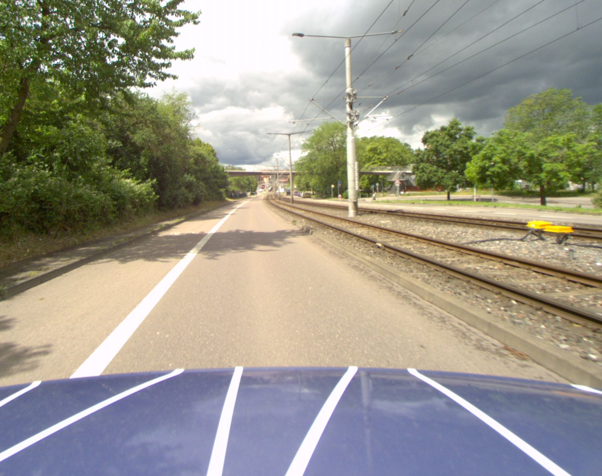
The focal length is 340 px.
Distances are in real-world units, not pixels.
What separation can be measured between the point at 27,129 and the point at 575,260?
13813 millimetres

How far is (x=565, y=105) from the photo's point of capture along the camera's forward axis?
5178 cm

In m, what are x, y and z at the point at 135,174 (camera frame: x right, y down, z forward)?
(-10.60, -3.95, 19.58)

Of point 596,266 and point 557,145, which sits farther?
point 557,145

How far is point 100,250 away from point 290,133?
41069mm

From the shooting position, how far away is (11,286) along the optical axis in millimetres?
5378

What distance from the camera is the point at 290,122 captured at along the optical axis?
65.4ft

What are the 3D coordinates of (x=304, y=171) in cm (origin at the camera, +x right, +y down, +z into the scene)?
(8, -1529, 7729)

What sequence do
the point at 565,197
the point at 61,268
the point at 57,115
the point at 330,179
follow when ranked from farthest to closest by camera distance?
the point at 330,179, the point at 565,197, the point at 57,115, the point at 61,268

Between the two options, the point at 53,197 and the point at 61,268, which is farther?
the point at 53,197

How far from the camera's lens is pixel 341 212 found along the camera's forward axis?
23897 millimetres

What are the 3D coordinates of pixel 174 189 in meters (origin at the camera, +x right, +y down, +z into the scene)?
(-9.70, -3.66, 24.12)

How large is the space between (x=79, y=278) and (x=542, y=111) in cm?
6245

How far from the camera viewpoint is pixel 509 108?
185 feet

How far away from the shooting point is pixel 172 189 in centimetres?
2367

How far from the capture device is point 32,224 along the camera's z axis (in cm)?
834

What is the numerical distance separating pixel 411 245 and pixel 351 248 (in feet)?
6.61

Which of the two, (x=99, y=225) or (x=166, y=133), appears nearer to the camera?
(x=99, y=225)

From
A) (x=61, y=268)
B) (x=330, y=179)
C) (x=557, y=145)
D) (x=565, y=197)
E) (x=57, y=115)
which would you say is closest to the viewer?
(x=61, y=268)

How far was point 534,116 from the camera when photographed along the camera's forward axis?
56.8 meters

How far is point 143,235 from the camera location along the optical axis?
12.6m

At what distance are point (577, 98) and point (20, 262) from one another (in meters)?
67.1

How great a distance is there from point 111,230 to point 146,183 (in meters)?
7.40
